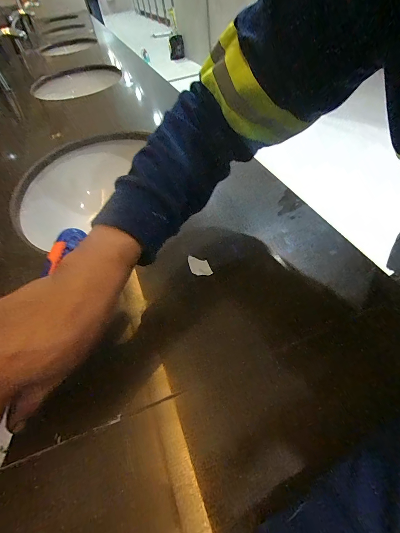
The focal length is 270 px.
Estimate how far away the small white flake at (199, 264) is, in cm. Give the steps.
Edge pixels: (188, 264), (213, 271)
Real size ≈ 3.4 cm
Size in the image = √((213 − 188)² + (271 − 264)²) = 26 px
Depth = focal length × real size ÷ size in the image = 270 × 3.4 ÷ 26 = 35.3 cm
